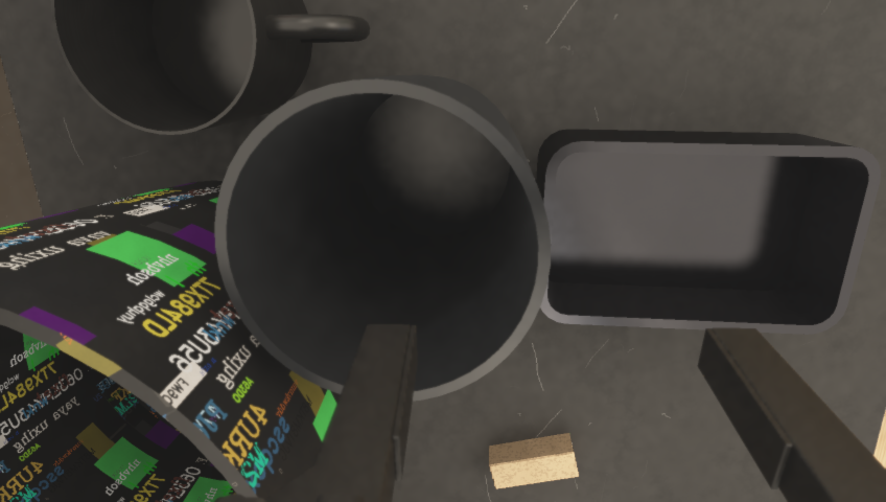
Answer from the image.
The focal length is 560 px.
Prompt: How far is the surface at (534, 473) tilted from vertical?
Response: 90°.

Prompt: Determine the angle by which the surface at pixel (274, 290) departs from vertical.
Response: 0°.

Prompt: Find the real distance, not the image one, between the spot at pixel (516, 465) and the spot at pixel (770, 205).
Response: 215 mm.

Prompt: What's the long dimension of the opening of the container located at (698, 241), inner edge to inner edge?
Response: 141 mm.

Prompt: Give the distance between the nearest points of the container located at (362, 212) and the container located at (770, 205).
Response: 10 mm.

